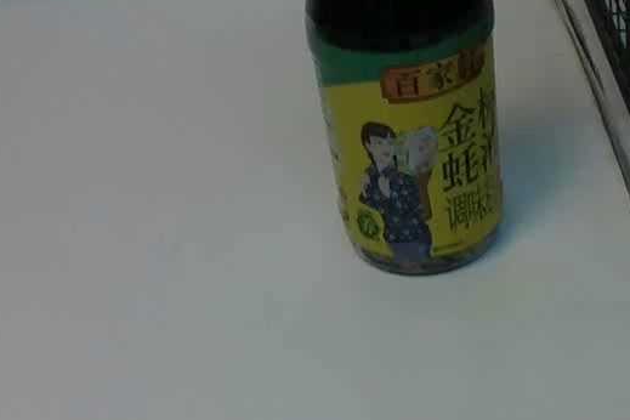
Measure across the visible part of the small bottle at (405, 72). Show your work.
True span ≈ 5.4 cm
Edge pixels: (320, 76), (493, 68)
Span in pixels = √((493 − 320)² + (76 − 68)²) = 173 px
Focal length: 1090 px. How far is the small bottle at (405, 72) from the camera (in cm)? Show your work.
Depth = focal length × true span / span in pixels = 1090 × 5.4 / 173 = 34.0 cm
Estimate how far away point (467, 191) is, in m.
0.36
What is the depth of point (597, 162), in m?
0.42
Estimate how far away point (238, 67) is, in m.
0.49
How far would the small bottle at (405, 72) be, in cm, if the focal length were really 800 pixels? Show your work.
Depth = focal length × true span / span in pixels = 800 × 5.4 / 173 = 25.0 cm
